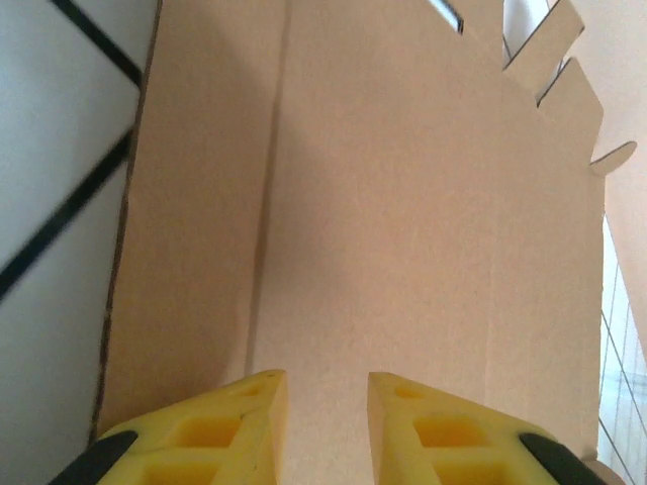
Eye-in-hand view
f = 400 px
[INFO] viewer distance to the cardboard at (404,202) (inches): 6.6
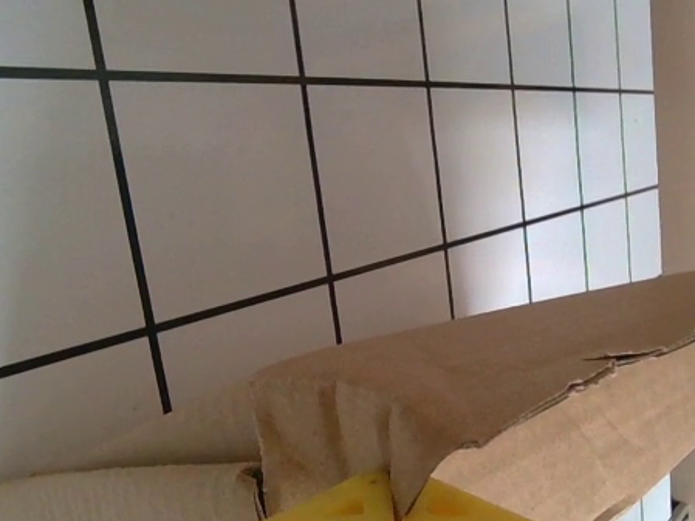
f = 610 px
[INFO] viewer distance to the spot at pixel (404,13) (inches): 14.1
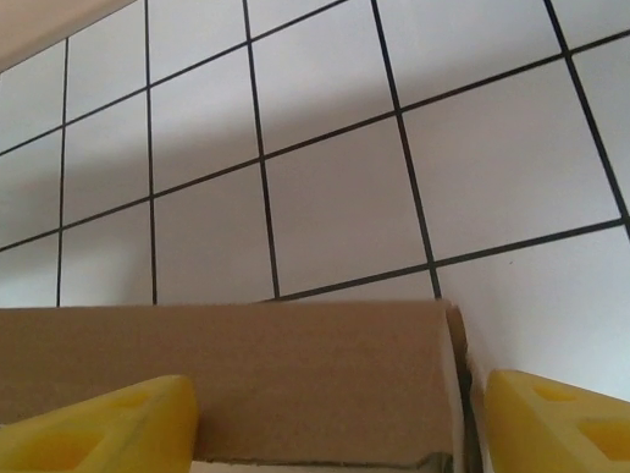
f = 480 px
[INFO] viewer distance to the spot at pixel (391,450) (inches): 3.3
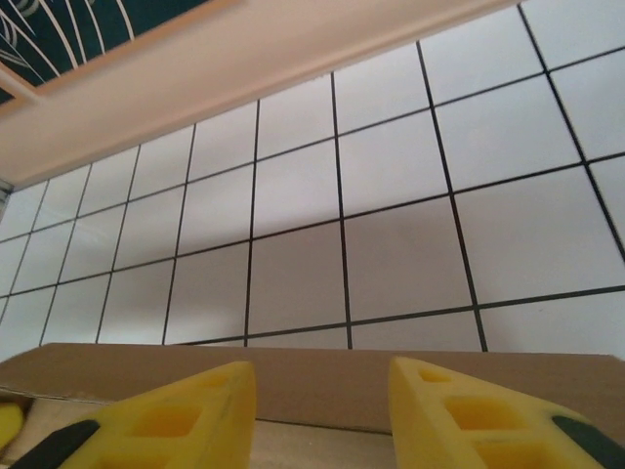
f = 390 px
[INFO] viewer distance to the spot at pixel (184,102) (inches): 21.0
